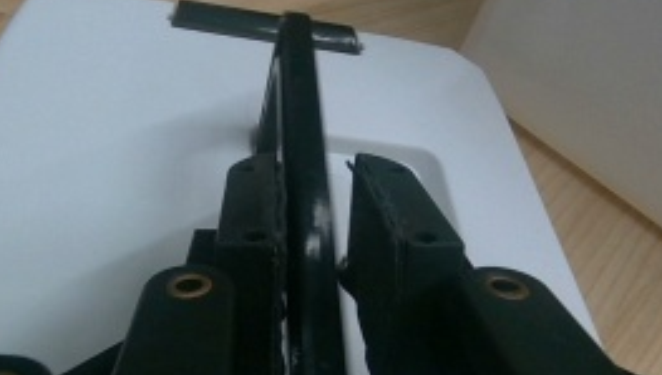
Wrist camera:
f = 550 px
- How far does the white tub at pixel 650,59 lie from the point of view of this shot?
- 19.6 cm.
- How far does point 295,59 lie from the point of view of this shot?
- 11.3 cm.
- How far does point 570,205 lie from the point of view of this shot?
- 22.6 cm.
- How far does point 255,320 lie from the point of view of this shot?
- 7.6 cm.
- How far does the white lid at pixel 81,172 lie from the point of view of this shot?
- 13.8 cm.
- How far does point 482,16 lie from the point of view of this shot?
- 23.4 cm.
